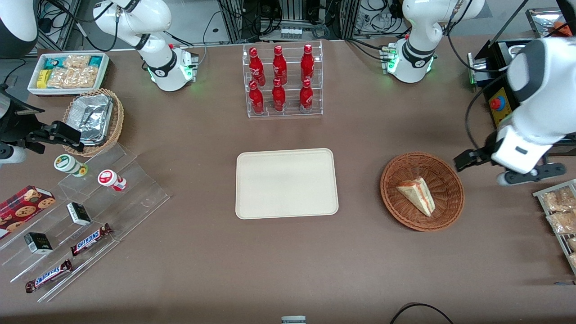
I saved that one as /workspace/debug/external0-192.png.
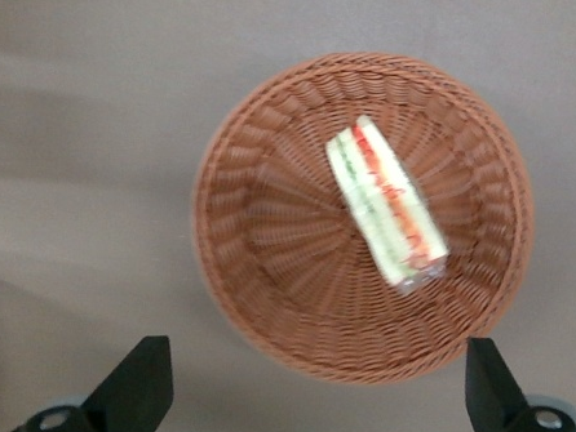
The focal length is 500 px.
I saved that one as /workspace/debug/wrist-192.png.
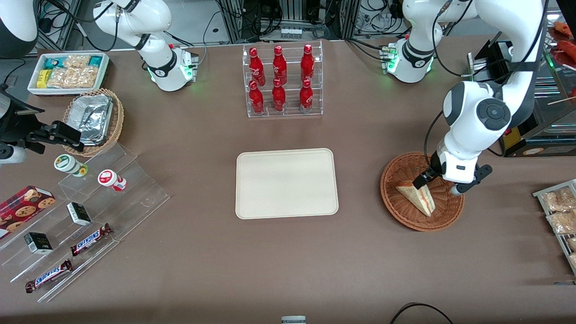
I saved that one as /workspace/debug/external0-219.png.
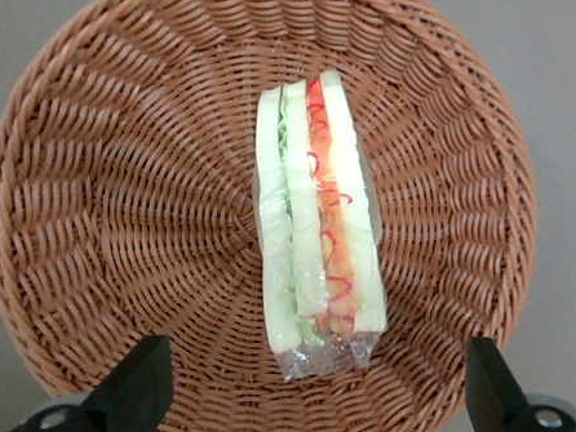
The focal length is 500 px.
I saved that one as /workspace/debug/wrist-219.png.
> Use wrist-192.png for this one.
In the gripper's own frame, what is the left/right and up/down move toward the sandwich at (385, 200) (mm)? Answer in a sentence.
The lateral and vertical move bringing the gripper in line with the sandwich at (385, 200) is 33 millimetres to the right and 3 millimetres up.
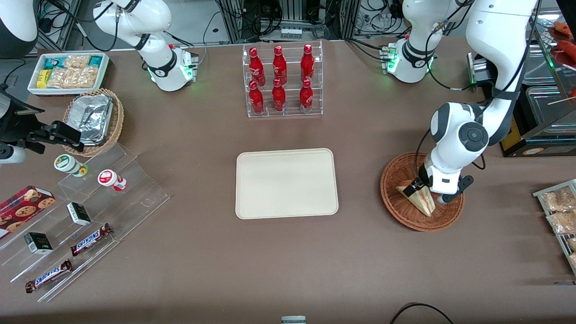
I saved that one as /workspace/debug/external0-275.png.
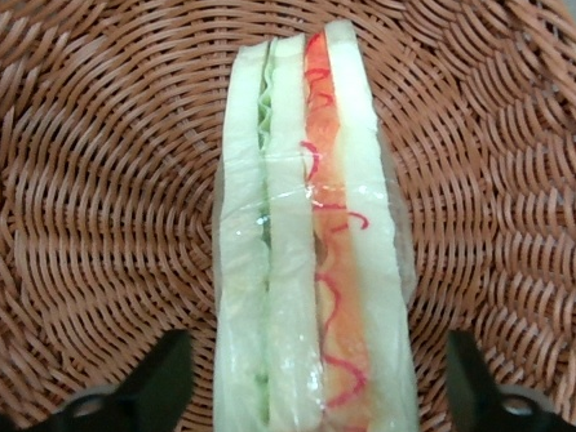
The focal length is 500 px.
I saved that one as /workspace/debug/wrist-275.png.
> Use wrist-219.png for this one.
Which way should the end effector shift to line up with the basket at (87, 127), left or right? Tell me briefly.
The basket at (87, 127) lies to the gripper's left.
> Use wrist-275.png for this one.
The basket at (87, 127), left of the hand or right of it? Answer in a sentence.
To line up with the basket at (87, 127), the gripper must shift left.
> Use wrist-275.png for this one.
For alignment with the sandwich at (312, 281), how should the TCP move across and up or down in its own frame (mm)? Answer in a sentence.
To center the sandwich at (312, 281) on the tool axis, the gripper moves 0 millimetres to the left and 34 millimetres up.
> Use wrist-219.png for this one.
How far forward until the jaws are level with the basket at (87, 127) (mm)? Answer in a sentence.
The along-axis distance from the fingertips to the basket at (87, 127) works out to 133 millimetres.
